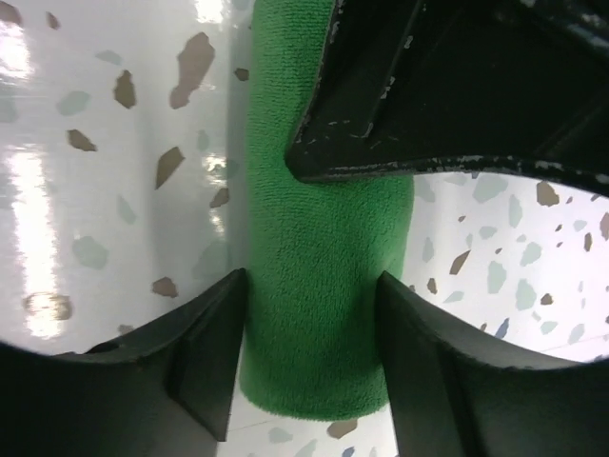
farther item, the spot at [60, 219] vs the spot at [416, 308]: the spot at [60, 219]
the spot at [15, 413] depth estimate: 0.039 m
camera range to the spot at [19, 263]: 0.136 m
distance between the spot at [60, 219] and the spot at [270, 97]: 0.090 m
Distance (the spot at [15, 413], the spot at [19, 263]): 0.123 m
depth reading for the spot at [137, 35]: 0.138 m
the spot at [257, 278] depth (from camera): 0.136 m
